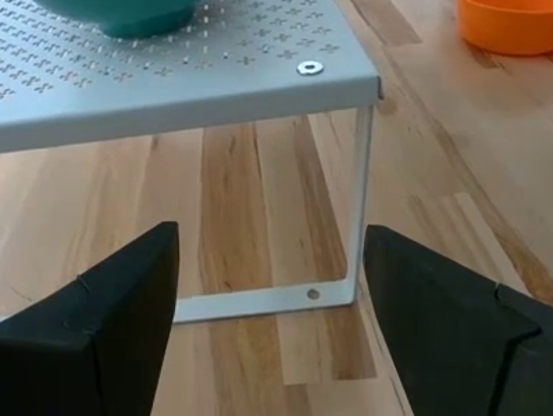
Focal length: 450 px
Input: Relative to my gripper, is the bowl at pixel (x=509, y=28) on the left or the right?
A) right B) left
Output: A
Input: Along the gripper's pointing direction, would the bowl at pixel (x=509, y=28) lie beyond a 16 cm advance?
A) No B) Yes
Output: B
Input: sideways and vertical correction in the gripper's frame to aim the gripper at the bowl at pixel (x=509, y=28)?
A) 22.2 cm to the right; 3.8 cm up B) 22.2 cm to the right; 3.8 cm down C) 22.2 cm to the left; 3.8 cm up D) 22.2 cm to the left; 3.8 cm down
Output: A
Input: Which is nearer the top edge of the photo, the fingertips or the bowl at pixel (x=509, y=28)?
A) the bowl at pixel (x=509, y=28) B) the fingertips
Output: A
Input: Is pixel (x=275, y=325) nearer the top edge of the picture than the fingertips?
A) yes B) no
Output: B
